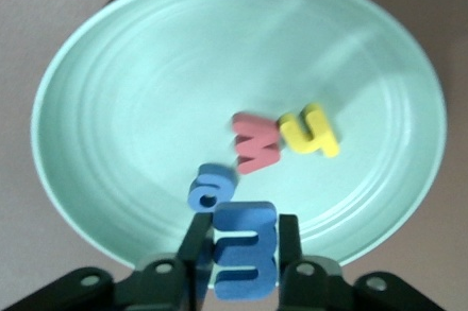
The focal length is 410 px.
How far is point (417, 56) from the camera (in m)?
0.177
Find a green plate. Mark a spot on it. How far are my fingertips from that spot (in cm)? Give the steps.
Where the fingertips would meet: pixel (245, 250), depth ≈ 16.4 cm
Green plate: pixel (141, 90), depth ≈ 20.5 cm
Ahead = object depth - fingertip depth = 20.5 - 16.4 = 4.1 cm
Right of the fingertips ≈ -5.4 cm
Down from the fingertips ≈ -6.4 cm
Total distance = √(ahead² + right² + down²) = √(4.1² + (-5.4)² + (-6.4)²) = 9.3 cm
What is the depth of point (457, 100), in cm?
22.5
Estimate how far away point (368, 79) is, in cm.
20.7
